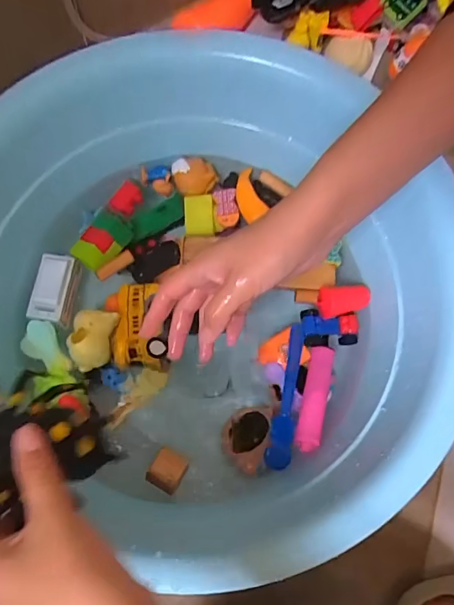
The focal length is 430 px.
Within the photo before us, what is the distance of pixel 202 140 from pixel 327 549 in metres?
0.40

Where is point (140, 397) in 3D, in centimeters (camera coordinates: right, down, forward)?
(-9.3, 10.2, 43.9)

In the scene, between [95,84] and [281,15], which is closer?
[95,84]

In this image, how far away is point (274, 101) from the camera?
442 millimetres

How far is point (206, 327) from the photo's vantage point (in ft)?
1.04

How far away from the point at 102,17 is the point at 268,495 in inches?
32.24

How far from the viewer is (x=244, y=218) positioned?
0.48m

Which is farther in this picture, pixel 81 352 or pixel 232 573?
pixel 81 352

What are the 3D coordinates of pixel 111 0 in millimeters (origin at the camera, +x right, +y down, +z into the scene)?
(-189, -465, 758)

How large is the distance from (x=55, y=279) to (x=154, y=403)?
0.546 ft

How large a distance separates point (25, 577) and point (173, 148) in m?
0.42

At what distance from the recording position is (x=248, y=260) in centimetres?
30.0

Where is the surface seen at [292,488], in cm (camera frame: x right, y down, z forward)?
(5.6, 16.2, 35.6)

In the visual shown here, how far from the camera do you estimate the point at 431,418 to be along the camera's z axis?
0.32 meters

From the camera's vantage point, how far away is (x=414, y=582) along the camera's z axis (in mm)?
417

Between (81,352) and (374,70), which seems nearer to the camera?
(81,352)

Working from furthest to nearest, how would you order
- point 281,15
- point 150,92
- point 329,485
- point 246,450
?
point 281,15 > point 150,92 > point 246,450 > point 329,485

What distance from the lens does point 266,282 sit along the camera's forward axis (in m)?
0.30

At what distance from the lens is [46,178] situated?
0.45 meters

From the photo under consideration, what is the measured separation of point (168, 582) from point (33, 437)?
13.8cm

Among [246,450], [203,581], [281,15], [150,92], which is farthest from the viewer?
[281,15]

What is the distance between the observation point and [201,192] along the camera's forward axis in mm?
487

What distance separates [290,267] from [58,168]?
282 millimetres
